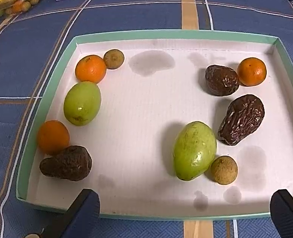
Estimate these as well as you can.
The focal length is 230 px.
The green fruit at pixel (82, 103) sits 22.9 centimeters from the camera.
In this image, the depth of the point at (85, 160) is roughly 20.5 centimeters.
Measured from the camera, the closer of the dark wrinkled fruit at pixel (66, 163) and the small brown fruit at pixel (113, 58) is the dark wrinkled fruit.
Out of the point at (5, 225) and the point at (35, 53), closest to the camera is the point at (5, 225).
